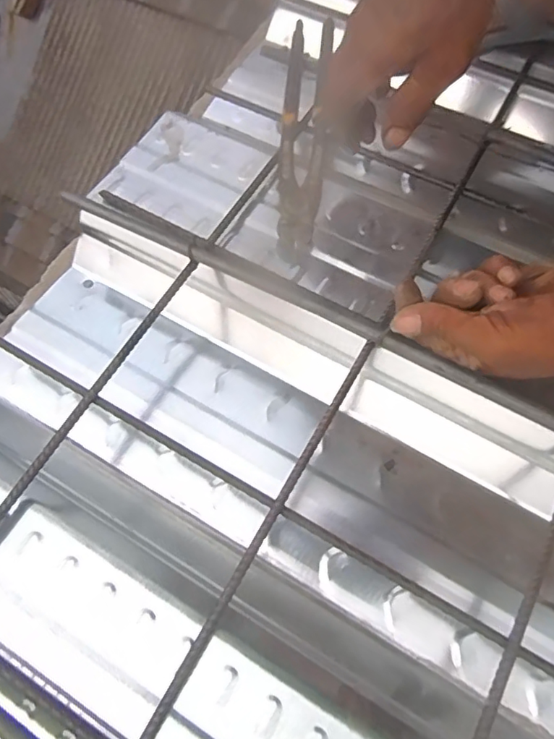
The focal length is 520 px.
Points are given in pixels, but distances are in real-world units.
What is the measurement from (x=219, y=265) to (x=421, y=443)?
25.0 cm

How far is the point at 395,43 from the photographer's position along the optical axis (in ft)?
0.982

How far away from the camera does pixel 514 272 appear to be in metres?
0.329

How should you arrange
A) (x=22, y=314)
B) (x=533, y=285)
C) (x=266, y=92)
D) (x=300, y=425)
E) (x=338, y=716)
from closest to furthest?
(x=338, y=716), (x=533, y=285), (x=300, y=425), (x=22, y=314), (x=266, y=92)

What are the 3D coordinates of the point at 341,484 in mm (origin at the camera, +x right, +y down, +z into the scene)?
(46, 83, 379)

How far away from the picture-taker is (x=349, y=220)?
42.8cm

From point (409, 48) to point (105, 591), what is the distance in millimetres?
362

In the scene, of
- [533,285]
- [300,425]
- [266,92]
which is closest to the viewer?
[533,285]

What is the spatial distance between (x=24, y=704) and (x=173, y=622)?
89mm

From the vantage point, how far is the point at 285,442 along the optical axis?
1.271ft

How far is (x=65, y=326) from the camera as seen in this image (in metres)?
0.433

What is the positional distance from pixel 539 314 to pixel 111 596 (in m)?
0.297

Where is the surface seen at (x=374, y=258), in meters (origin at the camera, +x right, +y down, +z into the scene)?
(0.076, -0.086, 0.408)

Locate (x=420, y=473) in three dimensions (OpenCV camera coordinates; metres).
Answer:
(0.104, 0.075, 0.381)

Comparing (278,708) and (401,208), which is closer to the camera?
(278,708)

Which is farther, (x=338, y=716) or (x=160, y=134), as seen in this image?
(x=160, y=134)

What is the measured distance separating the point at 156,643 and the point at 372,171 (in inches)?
16.63

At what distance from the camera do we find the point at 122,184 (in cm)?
43.9

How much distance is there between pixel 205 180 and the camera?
44.2cm

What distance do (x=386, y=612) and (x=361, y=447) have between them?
0.367ft

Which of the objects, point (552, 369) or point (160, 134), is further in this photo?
point (160, 134)

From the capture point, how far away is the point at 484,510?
0.366m

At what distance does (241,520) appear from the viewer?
360mm
